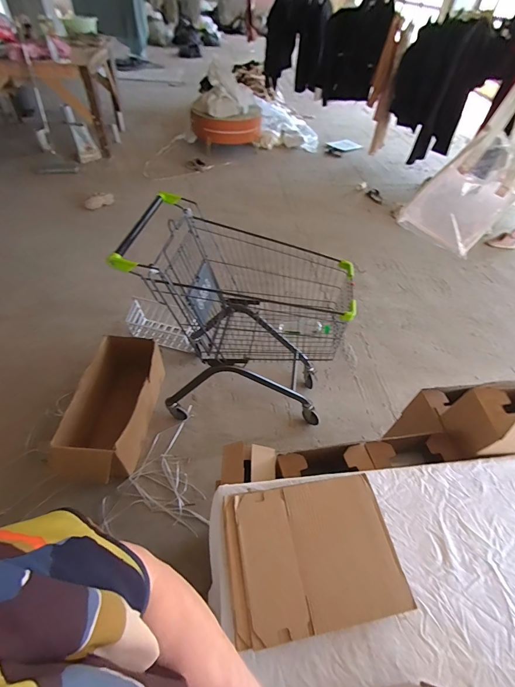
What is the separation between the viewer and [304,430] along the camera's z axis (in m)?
1.627

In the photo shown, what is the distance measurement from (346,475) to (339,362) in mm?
1229

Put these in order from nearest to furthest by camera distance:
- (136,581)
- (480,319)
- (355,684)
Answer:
(136,581) → (355,684) → (480,319)

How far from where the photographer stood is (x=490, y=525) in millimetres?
706

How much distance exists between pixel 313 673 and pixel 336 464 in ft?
1.265

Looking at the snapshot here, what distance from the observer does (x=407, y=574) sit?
642 mm

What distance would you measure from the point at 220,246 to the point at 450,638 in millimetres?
1296

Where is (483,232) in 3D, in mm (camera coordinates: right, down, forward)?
(685, -339, 1015)

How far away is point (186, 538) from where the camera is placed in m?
1.278

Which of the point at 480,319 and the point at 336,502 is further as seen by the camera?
the point at 480,319

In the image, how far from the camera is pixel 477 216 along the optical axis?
38.30 inches

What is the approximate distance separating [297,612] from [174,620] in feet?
1.096

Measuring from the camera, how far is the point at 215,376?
1.765 m

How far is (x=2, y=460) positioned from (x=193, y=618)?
1621 mm

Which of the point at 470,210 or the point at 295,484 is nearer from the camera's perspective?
the point at 295,484

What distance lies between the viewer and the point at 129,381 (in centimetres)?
174.5

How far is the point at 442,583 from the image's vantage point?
24.95 inches

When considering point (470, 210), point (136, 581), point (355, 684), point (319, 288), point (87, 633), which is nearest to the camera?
point (87, 633)

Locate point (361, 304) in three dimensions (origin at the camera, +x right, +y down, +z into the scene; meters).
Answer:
(0.703, -0.263, 2.261)

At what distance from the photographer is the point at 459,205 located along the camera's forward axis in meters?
0.974

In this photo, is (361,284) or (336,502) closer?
(336,502)

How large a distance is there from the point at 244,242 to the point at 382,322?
122.8cm

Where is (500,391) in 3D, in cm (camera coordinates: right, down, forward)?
(58.4, 11.5, 80.3)
